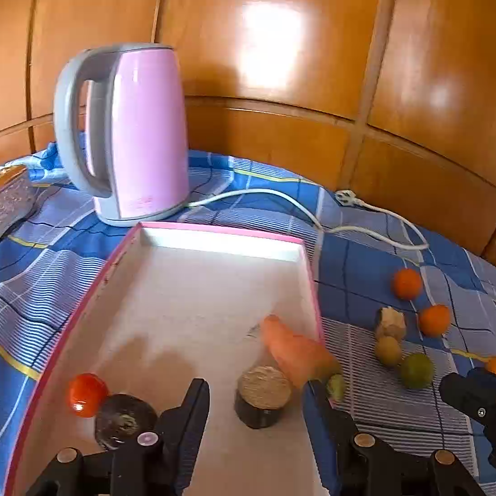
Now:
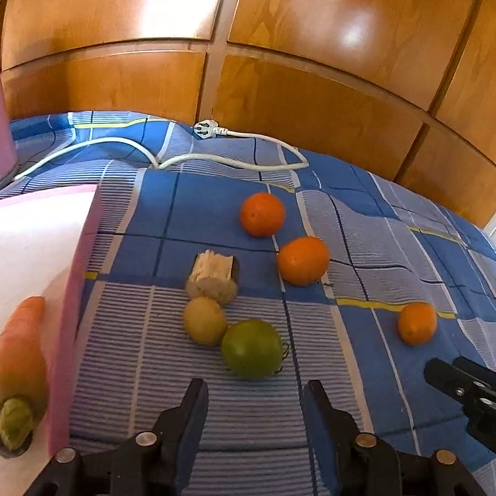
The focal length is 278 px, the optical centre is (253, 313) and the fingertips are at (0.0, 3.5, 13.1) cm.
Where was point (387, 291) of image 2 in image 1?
[479, 347]
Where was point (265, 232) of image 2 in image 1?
[408, 297]
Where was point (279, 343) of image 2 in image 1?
[431, 369]
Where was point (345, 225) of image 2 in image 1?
[453, 295]
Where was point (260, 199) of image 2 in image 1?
[404, 272]
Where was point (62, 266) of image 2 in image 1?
[282, 296]
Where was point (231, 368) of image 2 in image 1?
[403, 382]
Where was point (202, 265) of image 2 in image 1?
[387, 316]
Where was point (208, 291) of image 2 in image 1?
[389, 333]
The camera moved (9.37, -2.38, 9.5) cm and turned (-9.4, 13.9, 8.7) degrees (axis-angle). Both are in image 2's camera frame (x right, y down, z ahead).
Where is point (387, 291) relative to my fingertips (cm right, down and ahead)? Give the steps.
Same point in image 1: (479, 347)
Lens distortion: too large to triangulate
Estimated depth: about 23.7 cm
Right of the camera: about 12.5 cm
Down from the camera: about -2.0 cm
From the fingertips = (right, down, depth) - fingertips = (12.5, -2.0, 23.7) - (0.0, 3.5, 13.1) = (12.5, -5.5, 10.6) cm
Between the fingers? no
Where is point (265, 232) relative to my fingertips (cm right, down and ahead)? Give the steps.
Same point in image 1: (408, 297)
Lens distortion: too large to triangulate
Estimated depth: about 22.9 cm
Right of the camera: about 1.0 cm
Down from the camera: about -6.9 cm
From the fingertips = (right, down, depth) - fingertips = (1.0, -6.9, 22.9) - (0.0, 3.5, 13.1) = (1.0, -10.4, 9.8) cm
Between the fingers? no
